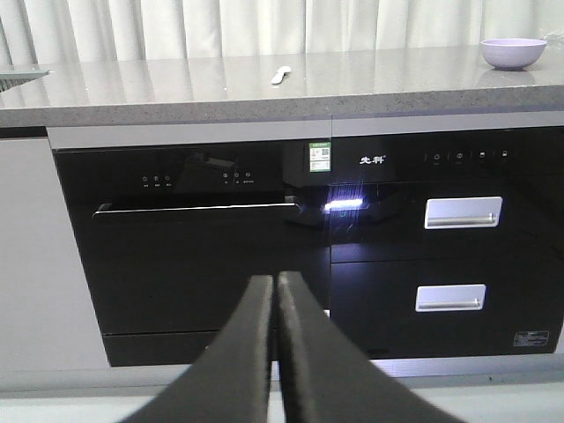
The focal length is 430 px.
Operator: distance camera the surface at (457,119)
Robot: 88.0 centimeters
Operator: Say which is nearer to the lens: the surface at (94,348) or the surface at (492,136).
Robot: the surface at (492,136)
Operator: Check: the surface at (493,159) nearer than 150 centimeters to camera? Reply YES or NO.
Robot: YES
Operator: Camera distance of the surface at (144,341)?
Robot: 113.2 centimeters
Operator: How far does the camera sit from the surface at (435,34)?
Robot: 140.6 centimeters
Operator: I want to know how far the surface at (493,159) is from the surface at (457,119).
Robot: 12.5 centimeters
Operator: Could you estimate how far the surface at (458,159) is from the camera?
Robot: 92.0 centimeters
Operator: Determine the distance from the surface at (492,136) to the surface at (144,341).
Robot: 94.7 centimeters
